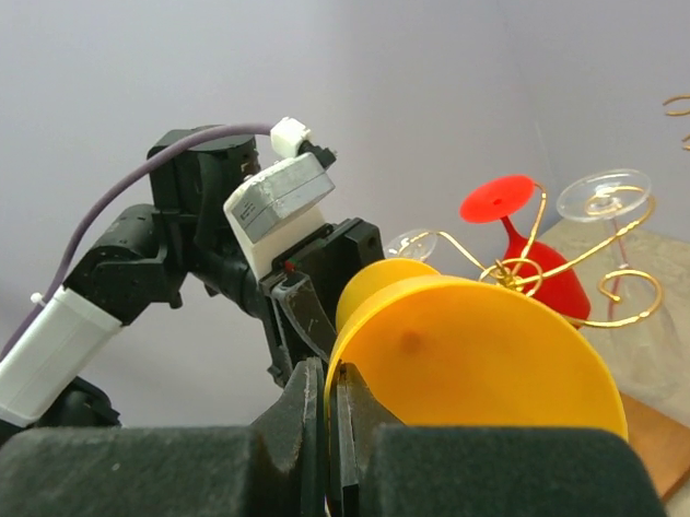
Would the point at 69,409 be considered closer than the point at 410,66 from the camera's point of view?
Yes

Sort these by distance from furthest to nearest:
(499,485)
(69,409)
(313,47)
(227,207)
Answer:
(313,47), (69,409), (227,207), (499,485)

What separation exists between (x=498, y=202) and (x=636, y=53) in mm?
362

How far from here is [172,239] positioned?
338mm

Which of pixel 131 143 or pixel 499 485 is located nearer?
pixel 499 485

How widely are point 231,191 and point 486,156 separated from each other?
2.226ft

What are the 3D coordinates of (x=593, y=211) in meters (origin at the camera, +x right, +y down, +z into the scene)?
(0.204, -0.039, 0.393)

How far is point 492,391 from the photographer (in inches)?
6.40

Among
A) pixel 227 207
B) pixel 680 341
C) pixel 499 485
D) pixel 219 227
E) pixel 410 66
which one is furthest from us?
pixel 410 66

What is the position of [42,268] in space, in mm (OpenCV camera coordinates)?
(-444, 14, 681)

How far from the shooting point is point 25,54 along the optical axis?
59.8cm

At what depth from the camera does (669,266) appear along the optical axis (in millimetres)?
736

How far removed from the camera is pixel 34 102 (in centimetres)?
61.7

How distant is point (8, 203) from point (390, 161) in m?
0.58

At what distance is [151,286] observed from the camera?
1.143ft

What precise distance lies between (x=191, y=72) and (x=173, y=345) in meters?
0.43

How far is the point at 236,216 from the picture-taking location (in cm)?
26.0

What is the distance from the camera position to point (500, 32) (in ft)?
2.67

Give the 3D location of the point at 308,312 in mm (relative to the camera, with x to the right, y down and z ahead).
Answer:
(-21, 30, 270)

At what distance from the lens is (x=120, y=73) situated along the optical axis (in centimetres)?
64.1

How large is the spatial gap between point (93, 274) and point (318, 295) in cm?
18.4

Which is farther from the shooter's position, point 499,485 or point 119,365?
point 119,365

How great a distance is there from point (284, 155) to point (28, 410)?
0.34 meters
